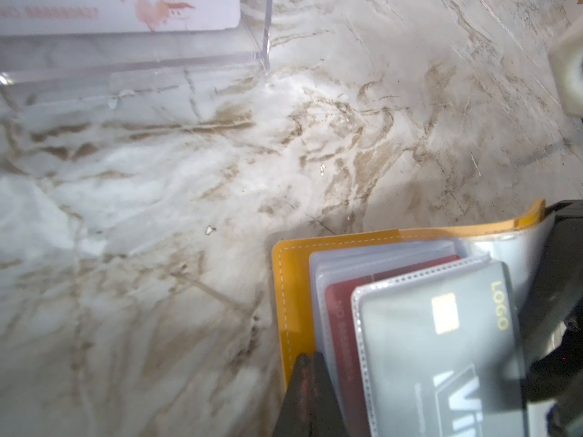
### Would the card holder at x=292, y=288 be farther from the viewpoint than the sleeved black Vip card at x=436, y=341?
yes

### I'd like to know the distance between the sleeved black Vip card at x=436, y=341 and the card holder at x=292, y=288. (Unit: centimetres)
5

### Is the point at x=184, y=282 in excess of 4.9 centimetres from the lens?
yes

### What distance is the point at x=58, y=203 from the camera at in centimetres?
9

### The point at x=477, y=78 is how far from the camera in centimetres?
23

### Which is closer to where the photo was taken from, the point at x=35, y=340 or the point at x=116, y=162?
point at x=35, y=340

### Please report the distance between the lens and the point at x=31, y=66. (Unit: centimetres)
9

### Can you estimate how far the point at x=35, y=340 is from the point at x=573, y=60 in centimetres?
19

